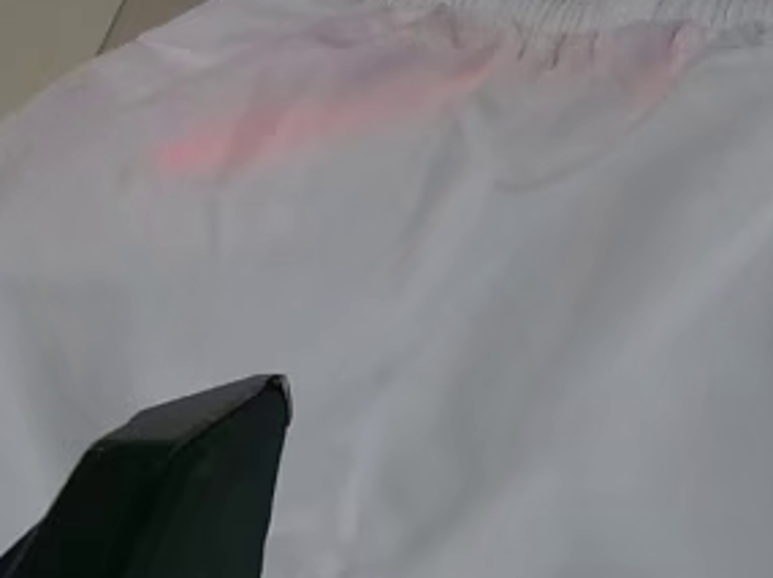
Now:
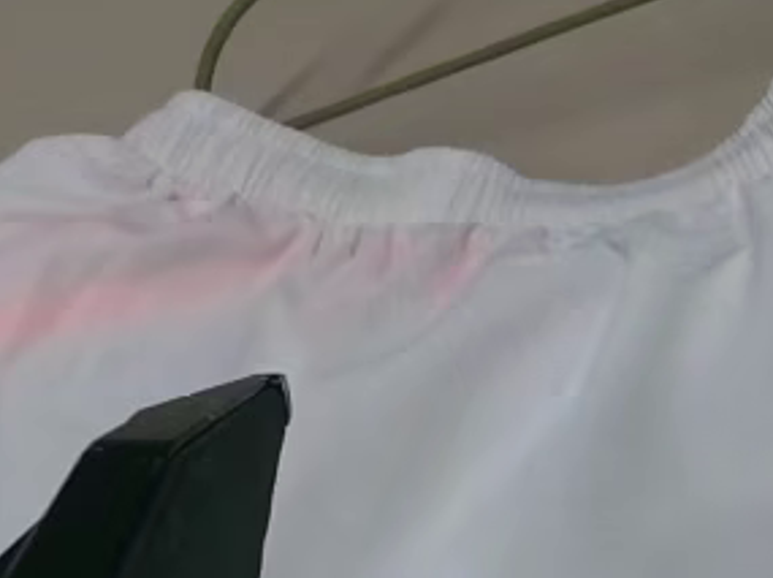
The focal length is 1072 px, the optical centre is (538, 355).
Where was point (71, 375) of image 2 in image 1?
[277, 195]
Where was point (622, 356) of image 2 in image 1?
out of view
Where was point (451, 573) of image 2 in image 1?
[635, 398]
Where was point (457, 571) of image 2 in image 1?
[641, 395]
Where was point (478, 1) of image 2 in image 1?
out of view
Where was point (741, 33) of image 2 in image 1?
out of view
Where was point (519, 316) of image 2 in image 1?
[728, 121]
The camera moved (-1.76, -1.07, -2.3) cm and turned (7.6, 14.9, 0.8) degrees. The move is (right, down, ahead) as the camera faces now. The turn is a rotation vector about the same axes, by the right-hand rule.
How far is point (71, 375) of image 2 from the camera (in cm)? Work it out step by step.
In image 1: (277, 195)
Lens distortion: small
Corrected for the turn = (277, 195) rotated by (-7.6, -14.9, -0.8) degrees = (-43, 336)
Disparity in x = -43 - 71 = -114 px
Pixels from centre = -43 - 538 = -581 px
Depth = (focal length * move right - pixels from centre * move ahead) / disparity = (1072 * (-1.76) - (-581) * (-2.3)) / (-114) = (-1886.72 - 1336.3) / (-114) = -3223.02 / (-114) = 28.3 cm
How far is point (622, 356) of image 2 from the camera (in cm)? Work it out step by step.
In image 1: out of view, so can't triangulate
Depth: about 26.8 cm
